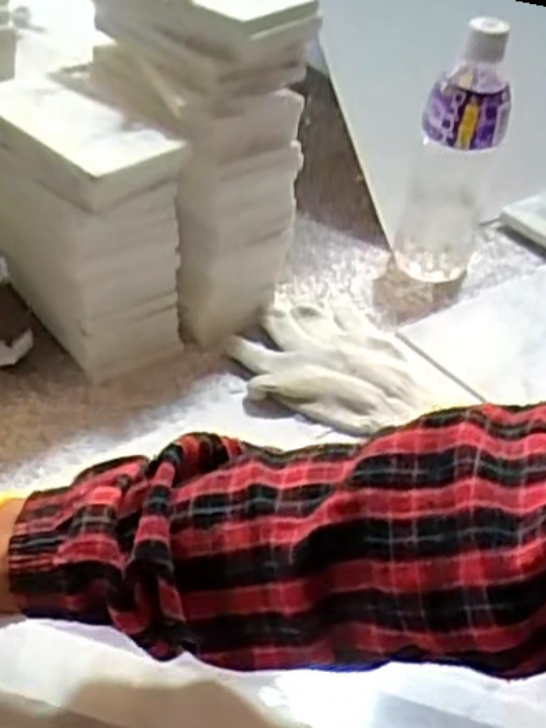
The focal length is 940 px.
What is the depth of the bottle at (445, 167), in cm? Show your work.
Edge pixels: (493, 16), (420, 282)
Actual span ≈ 21.6 cm
Apparent span = √((493 − 420)² + (282 − 16)²) = 276 px
Distance = focal length × actual span / apparent span = 940 × 21.6 / 276 = 73.6 cm
